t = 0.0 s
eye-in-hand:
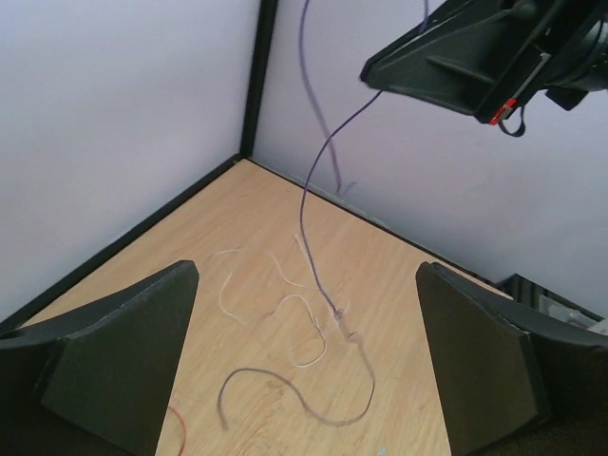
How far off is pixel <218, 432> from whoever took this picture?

0.494 metres

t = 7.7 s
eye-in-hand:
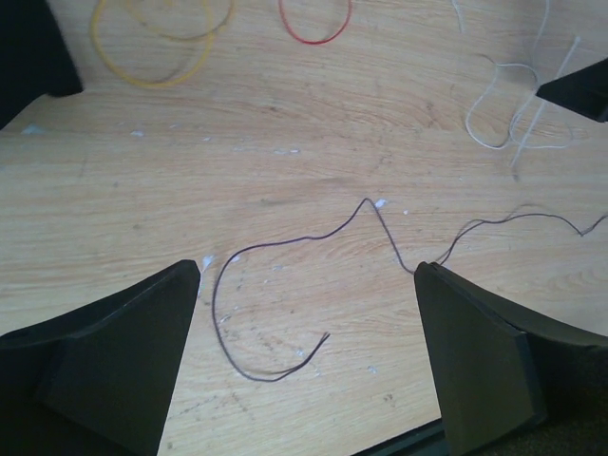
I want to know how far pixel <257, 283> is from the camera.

0.325 metres

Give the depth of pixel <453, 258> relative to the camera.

0.427 metres

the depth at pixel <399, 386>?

0.392 metres

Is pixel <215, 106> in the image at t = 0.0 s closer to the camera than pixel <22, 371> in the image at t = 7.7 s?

No

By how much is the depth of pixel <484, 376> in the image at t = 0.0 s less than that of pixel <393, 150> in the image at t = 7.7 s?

0.299 metres

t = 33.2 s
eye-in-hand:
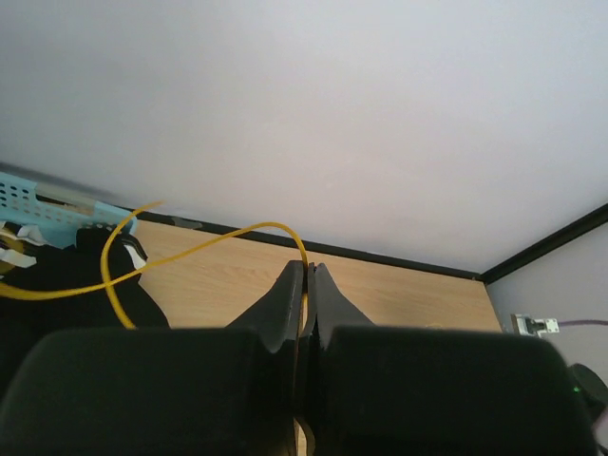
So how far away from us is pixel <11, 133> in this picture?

0.528 metres

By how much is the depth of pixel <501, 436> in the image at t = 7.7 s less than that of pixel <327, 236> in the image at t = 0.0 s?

0.726 metres

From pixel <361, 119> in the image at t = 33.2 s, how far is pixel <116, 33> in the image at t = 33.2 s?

0.345 metres

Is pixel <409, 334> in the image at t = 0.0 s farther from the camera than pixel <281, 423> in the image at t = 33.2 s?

Yes

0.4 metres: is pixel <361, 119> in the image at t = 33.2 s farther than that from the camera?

Yes

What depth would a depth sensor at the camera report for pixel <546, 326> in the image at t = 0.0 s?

0.079 metres

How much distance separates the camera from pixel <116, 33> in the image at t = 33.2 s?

0.429 metres

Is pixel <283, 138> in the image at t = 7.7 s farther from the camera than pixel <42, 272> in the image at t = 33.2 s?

No

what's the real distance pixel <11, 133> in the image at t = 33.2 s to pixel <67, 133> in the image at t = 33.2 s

0.076 metres

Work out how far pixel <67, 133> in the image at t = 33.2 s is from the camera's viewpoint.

0.538 metres

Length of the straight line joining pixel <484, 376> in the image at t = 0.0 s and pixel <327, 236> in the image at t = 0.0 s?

0.718 metres

